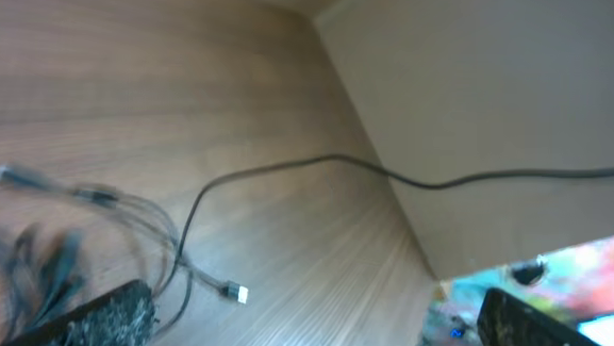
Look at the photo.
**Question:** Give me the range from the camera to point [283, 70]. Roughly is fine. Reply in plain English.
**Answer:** Looking through the camera, point [283, 70] is about 27 in away.

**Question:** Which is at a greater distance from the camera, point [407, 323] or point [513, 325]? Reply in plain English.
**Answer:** Of point [407, 323] and point [513, 325], the more distant from the viewpoint is point [407, 323].

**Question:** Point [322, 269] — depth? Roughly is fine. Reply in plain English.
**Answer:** Along the camera's viewing axis, point [322, 269] is 21 in out.

